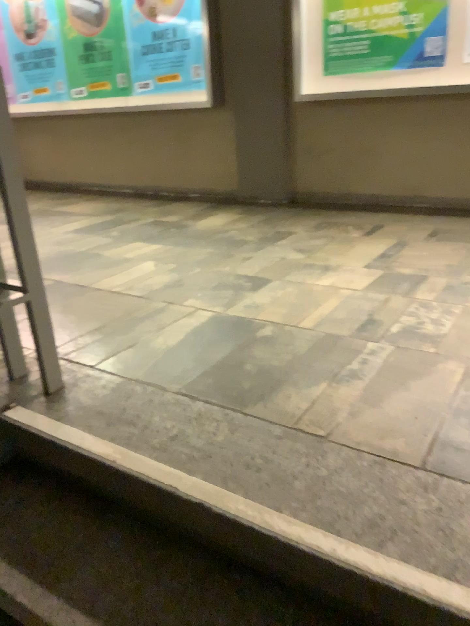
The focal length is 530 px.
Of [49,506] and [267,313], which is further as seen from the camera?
[267,313]

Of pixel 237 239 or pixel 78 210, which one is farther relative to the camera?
pixel 78 210

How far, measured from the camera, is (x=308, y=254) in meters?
2.77

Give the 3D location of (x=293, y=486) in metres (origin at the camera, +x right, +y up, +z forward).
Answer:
(0.13, -0.39, 1.13)

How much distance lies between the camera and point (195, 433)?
1.34 metres

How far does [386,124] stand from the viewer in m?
3.67

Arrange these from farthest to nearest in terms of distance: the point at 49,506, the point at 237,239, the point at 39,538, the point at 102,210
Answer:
the point at 102,210 → the point at 237,239 → the point at 49,506 → the point at 39,538

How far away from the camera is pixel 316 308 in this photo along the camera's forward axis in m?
2.08

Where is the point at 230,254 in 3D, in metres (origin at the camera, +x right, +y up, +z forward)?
(-0.02, 0.28, 2.86)

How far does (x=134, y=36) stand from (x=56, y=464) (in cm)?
417

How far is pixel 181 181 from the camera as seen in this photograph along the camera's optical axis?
15.8 feet

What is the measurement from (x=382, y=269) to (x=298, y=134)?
76.1 inches

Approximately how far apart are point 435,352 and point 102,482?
42.3 inches

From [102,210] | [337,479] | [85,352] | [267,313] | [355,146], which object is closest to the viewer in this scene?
[337,479]

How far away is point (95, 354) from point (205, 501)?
83cm

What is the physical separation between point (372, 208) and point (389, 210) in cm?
15

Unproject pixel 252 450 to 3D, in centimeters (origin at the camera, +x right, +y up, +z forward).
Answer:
(4, -34, 126)

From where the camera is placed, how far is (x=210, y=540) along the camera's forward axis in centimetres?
116

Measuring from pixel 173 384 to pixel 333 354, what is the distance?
0.52 meters

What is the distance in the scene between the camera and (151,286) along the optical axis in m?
2.45

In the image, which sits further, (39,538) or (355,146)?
(355,146)

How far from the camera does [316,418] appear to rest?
1372 millimetres

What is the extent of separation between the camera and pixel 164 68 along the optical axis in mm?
4512
